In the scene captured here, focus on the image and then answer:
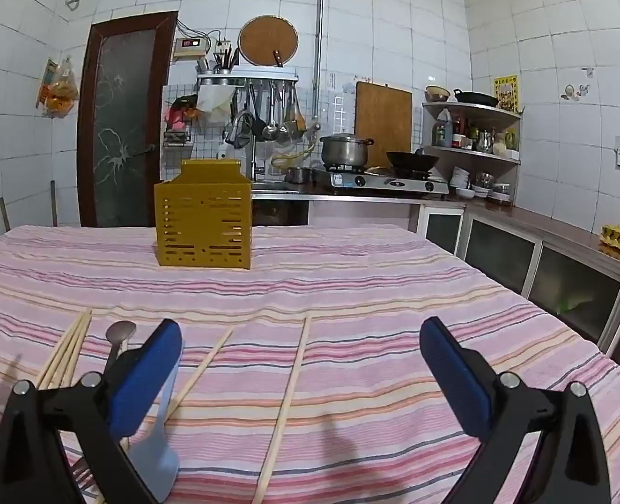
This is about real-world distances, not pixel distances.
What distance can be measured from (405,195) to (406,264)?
1.044 m

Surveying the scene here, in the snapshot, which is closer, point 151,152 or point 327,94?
point 151,152

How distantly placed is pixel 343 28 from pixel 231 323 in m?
1.979

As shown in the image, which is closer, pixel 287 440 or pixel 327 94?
pixel 287 440

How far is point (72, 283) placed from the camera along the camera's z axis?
1.029 feet

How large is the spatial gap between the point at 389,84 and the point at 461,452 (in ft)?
6.737

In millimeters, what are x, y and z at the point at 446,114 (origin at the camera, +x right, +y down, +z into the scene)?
(951, -926, 1670)

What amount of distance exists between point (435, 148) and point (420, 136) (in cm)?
17.3

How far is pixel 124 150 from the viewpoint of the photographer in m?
1.453

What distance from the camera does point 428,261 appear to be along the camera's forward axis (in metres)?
0.474

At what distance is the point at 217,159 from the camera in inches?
18.51

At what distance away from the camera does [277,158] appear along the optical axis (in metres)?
1.627

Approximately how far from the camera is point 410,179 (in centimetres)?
141.3

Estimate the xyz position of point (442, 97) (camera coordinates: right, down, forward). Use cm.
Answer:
(95.0, -107.0, 166.5)

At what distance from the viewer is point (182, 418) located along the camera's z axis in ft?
0.546

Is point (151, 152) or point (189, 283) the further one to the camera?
point (151, 152)

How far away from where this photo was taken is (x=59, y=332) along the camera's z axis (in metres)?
0.215

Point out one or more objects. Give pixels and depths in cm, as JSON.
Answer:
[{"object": "pink striped cloth", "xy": [368, 376], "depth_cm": 22.8}, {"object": "yellow perforated holder", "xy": [203, 226], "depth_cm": 41.4}, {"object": "pale blue spatula", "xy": [159, 442], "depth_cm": 14.1}, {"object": "metal spoon", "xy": [119, 334], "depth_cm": 23.9}]
